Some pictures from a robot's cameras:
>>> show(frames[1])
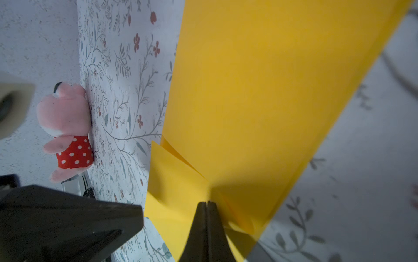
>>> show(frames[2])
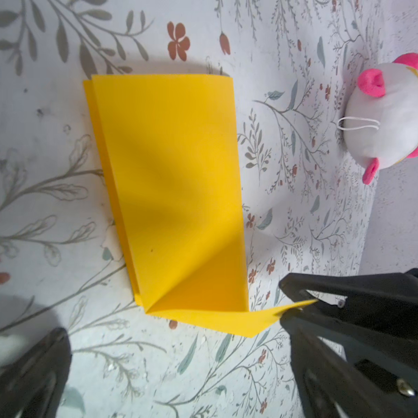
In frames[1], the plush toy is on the left.
